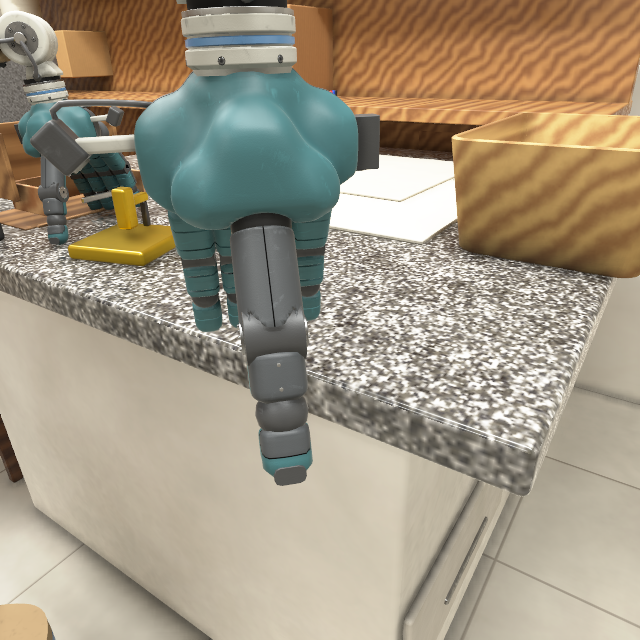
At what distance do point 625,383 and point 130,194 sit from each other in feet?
5.783

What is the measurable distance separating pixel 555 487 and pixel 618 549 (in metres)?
0.222

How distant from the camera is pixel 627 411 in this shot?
1788 millimetres

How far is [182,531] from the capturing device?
98.3 centimetres

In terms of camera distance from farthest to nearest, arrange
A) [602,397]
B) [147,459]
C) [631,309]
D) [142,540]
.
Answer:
1. [602,397]
2. [631,309]
3. [142,540]
4. [147,459]

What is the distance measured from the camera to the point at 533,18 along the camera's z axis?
1411 millimetres

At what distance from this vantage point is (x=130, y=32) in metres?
2.240

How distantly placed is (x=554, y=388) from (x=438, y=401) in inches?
4.10

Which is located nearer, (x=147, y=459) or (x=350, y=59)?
(x=147, y=459)

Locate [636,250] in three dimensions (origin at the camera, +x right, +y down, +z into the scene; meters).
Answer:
(0.383, -0.084, 0.630)

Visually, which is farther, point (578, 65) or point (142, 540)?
point (578, 65)

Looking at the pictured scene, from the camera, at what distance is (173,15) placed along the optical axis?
2.078 metres

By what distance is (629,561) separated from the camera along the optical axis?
4.146ft

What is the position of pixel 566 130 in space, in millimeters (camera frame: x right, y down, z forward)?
(441, -339, 931)

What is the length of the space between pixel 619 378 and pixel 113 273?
1760 mm

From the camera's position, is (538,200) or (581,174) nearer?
(581,174)

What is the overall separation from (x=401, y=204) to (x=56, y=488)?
1.070 meters

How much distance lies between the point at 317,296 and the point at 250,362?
7.03 inches

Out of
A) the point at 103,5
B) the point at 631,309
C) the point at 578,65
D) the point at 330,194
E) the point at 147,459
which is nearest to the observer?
the point at 330,194

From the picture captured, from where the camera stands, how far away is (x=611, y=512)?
1.399 metres

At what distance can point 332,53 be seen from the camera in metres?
1.766

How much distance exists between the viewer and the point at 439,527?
2.639 ft

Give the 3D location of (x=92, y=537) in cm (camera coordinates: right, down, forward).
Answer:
(-55.9, 53.4, 127.8)
